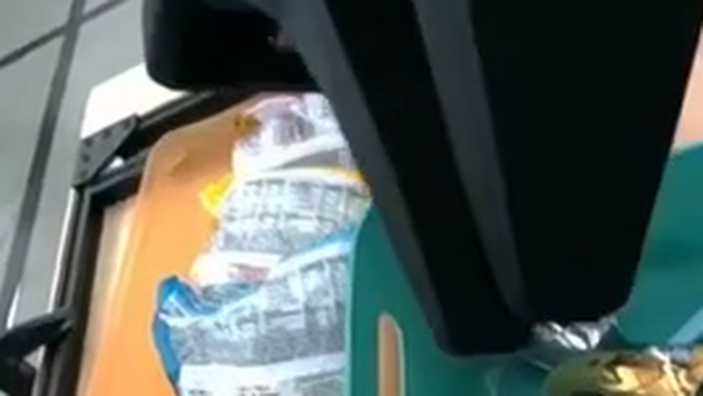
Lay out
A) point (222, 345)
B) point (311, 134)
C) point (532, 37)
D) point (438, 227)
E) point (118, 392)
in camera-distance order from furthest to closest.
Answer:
1. point (311, 134)
2. point (118, 392)
3. point (222, 345)
4. point (438, 227)
5. point (532, 37)

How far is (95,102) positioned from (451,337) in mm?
766

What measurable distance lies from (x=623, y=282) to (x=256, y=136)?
1.544ft

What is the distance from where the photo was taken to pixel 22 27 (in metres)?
3.374

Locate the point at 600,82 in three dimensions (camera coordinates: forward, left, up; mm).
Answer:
(80, -23, 10)

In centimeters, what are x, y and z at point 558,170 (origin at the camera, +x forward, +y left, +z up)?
(7.9, -1.9, 0.2)

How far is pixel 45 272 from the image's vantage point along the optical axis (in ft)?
7.424

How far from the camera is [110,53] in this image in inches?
113.92

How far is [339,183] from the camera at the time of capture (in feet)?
1.602

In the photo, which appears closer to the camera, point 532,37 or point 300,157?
point 532,37

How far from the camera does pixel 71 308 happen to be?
59.7 cm

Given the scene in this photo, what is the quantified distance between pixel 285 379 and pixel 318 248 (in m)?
0.069

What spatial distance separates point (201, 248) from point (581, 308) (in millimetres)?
488

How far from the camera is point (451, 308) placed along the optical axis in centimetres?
9.6

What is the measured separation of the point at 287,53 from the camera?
0.184 m

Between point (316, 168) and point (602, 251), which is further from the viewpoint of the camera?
point (316, 168)

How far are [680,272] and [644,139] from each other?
0.359 metres

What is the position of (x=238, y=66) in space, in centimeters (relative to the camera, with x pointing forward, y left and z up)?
(18.2, 2.4, 2.8)

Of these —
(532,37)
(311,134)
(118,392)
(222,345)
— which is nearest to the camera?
(532,37)

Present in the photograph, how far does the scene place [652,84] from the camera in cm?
8.1

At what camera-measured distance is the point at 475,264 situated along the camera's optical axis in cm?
9.8

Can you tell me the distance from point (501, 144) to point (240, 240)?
42.3 centimetres

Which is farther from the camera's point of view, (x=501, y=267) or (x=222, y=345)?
(x=222, y=345)
